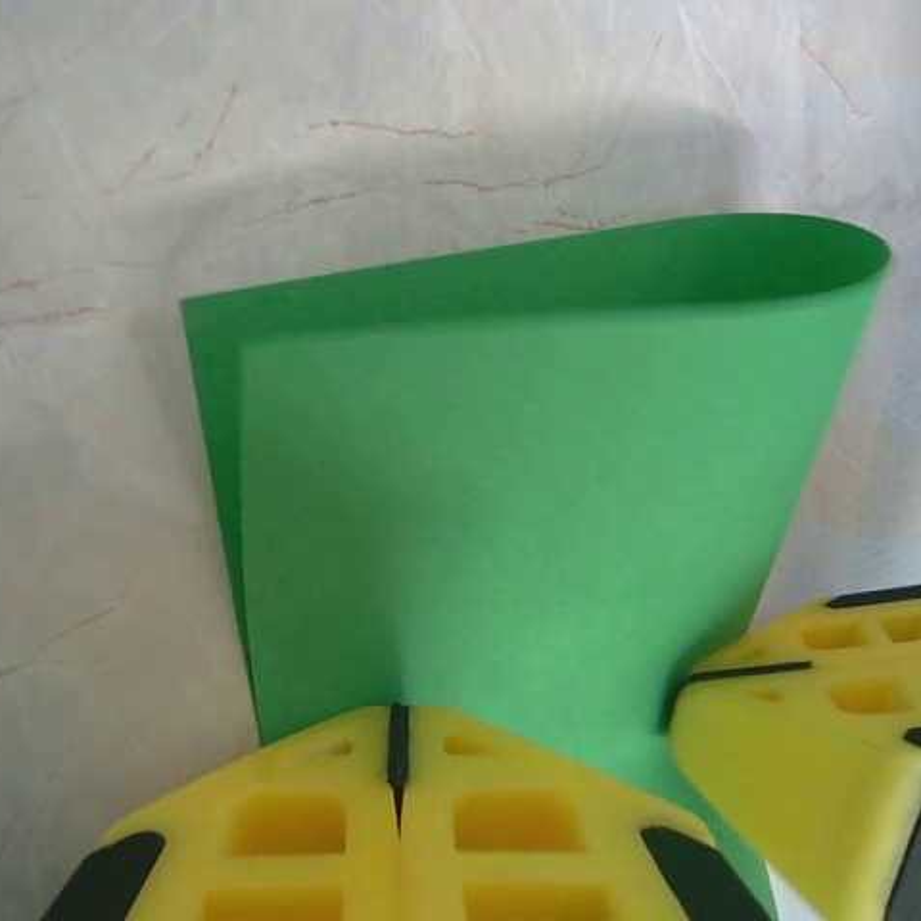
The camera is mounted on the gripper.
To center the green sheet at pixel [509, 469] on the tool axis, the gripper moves 1 centimetre to the right and 3 centimetres up.
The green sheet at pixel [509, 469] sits 4 centimetres from the gripper's fingertips.
